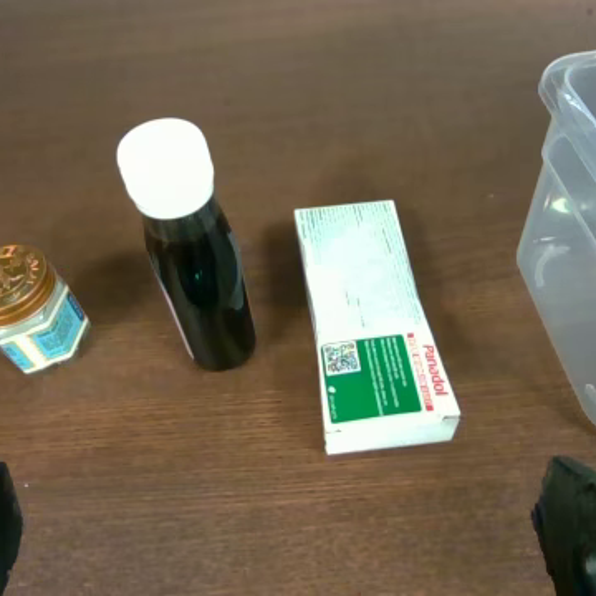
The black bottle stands 0.111 m high.
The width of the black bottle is 0.032 m.
